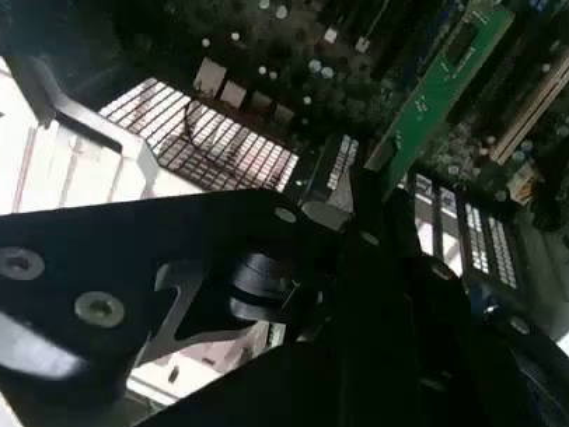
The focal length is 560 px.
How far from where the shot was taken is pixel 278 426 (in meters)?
0.072

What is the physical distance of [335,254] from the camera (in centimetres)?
12.1

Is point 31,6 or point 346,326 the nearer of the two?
point 346,326

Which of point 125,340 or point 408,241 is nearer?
point 125,340

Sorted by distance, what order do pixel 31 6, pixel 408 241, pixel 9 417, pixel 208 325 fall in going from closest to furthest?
1. pixel 9 417
2. pixel 208 325
3. pixel 408 241
4. pixel 31 6

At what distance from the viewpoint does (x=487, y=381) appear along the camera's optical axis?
87 millimetres

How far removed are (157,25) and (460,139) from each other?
0.231m

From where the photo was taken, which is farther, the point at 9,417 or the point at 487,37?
the point at 487,37

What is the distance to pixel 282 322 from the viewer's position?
0.114 meters

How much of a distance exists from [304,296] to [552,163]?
12.98 inches

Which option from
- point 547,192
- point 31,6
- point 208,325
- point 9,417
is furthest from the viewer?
point 547,192

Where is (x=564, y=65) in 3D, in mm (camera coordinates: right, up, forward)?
(176, 94, 337)

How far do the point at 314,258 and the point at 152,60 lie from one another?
33.7cm

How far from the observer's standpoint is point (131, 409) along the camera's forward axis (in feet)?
0.254

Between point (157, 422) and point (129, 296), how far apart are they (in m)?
0.021

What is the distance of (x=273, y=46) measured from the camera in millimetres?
393

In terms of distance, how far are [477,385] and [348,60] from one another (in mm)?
329

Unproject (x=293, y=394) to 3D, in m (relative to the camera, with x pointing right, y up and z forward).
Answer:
(0.001, -0.025, 0.078)

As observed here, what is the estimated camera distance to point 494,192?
0.409 metres

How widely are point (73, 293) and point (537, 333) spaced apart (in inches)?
3.67

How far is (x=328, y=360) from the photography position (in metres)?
0.086

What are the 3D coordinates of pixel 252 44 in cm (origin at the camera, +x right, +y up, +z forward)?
(-2.1, 11.8, 39.6)

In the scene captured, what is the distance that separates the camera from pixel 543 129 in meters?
0.374
